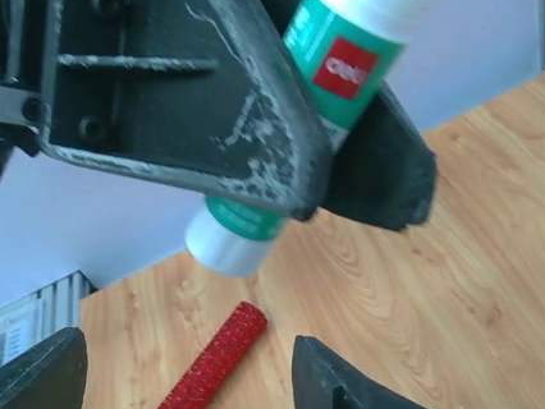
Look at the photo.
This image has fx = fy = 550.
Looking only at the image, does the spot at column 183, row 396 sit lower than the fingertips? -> yes
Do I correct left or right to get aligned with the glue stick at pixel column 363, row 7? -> right
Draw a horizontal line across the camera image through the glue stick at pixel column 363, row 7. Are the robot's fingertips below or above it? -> below
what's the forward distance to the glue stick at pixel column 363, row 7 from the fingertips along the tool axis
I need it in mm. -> 6
